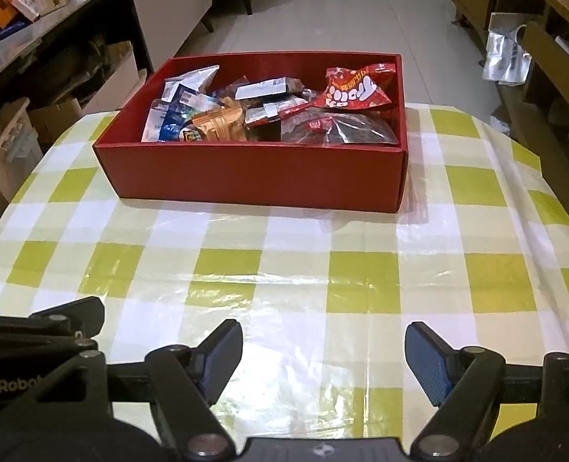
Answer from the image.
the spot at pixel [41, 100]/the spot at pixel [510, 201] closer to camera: the spot at pixel [510, 201]
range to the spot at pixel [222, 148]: 314 millimeters
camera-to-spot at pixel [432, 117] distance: 429 millimeters
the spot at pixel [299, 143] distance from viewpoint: 297 millimeters
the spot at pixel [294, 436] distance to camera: 232 millimeters
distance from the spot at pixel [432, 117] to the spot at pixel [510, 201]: 151 millimeters
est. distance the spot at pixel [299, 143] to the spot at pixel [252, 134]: 80 millimeters
